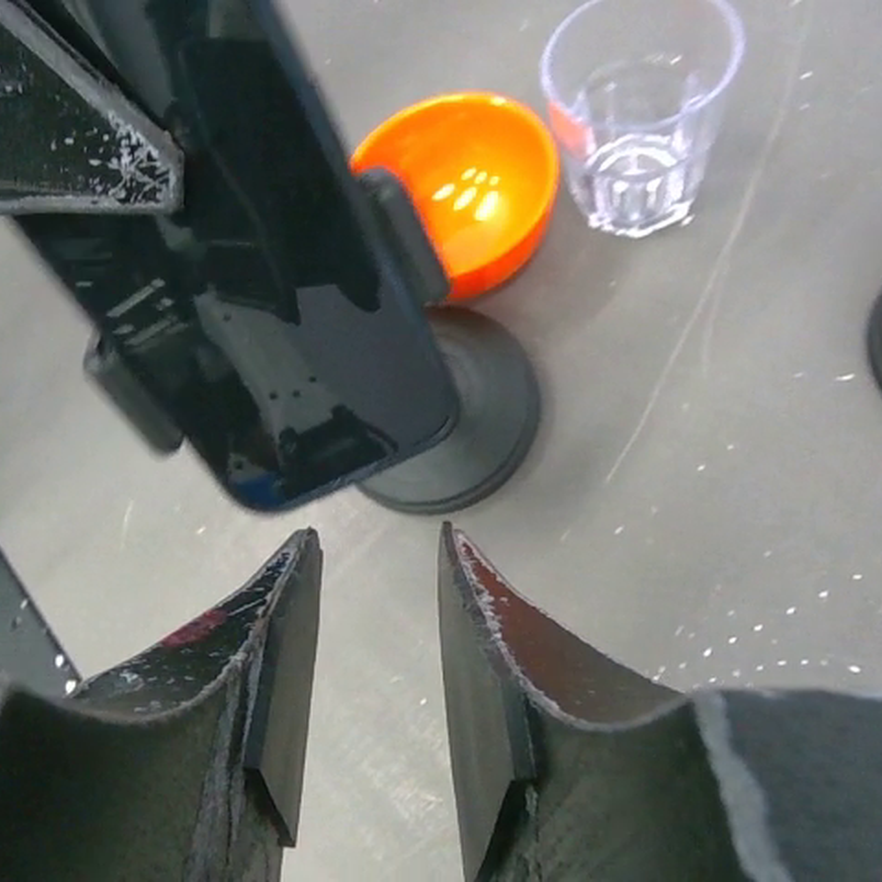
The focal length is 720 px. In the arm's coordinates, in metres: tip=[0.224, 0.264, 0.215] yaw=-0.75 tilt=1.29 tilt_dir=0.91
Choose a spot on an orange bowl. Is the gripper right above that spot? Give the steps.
Orange bowl: at (474, 157)
Spot straight below the gripper: (509, 657)
Error right in the image ≈ 0.002 m
Error up in the image ≈ 0.253 m
Image right, in the arm's axes = (cos(yaw), sin(yaw)) = (cos(-0.75), sin(-0.75)) = (0.732, -0.682)
Image up, in the arm's axes = (-sin(yaw), cos(yaw)) = (0.682, 0.732)
Move = error right × image right + error up × image up = 0.002 × (0.732, -0.682) + 0.253 × (0.682, 0.732) = (0.174, 0.184) m
Target = tip + move = (0.224, 0.264) + (0.174, 0.184) = (0.398, 0.448) m
Length of the move = √(0.174² + 0.184²) = 0.253 m
Lined up (within 0.02 m)? 0.253 ≥ 0.02, so no
